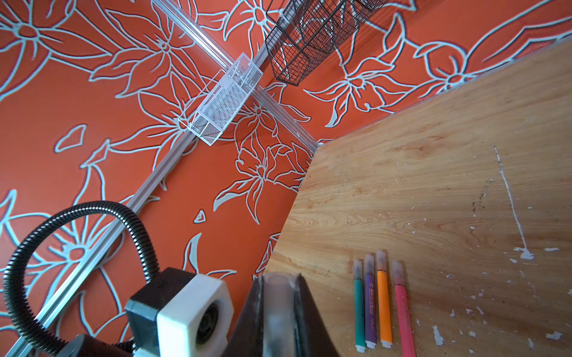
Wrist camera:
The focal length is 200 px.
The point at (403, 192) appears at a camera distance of 41 cm.
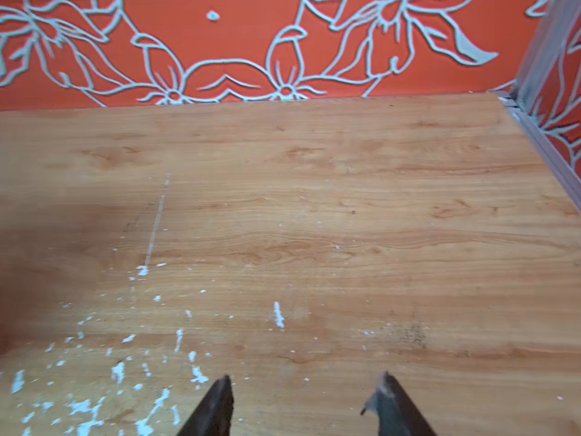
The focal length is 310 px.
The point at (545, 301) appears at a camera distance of 30 cm.
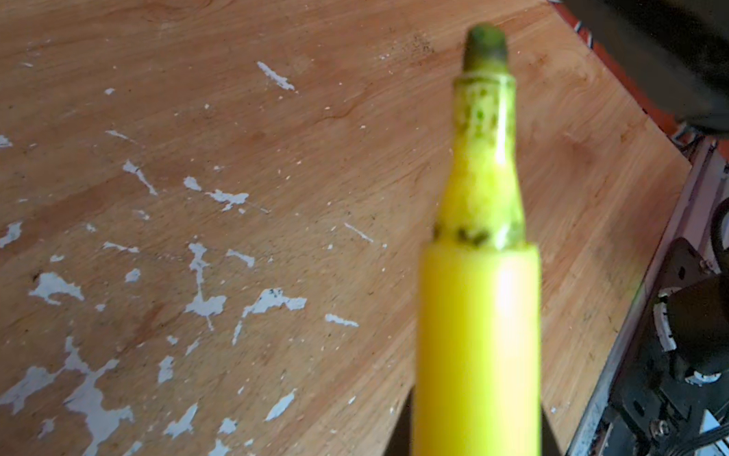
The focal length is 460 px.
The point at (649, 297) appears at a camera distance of 37 cm.
